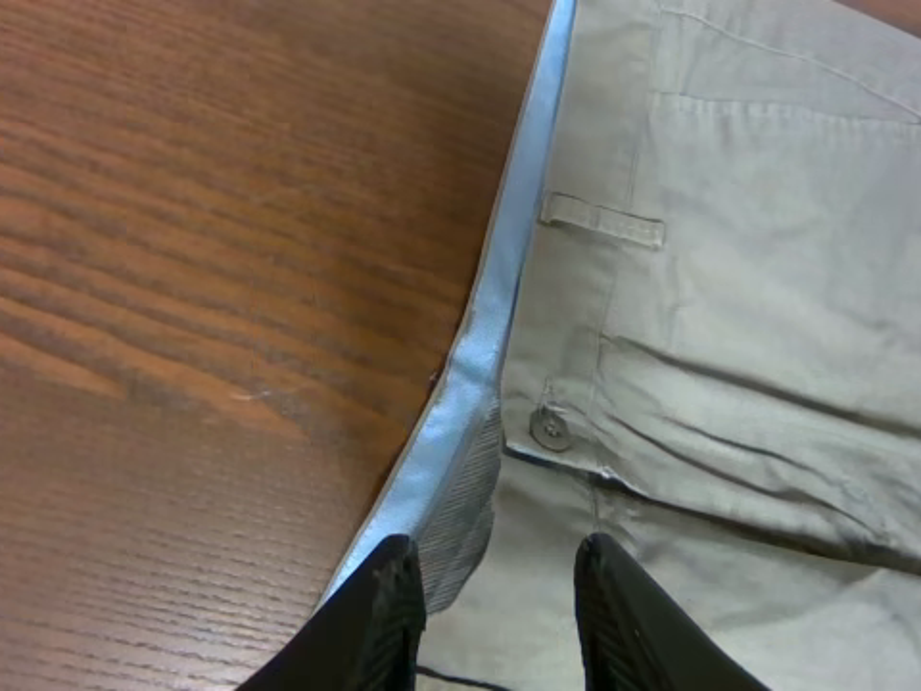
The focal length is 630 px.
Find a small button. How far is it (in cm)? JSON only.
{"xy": [547, 428], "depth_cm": 23.0}
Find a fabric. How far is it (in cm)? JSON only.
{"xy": [808, 346], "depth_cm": 26.4}
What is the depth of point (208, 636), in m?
0.198
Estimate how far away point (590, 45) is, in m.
0.265
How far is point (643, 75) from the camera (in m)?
0.269
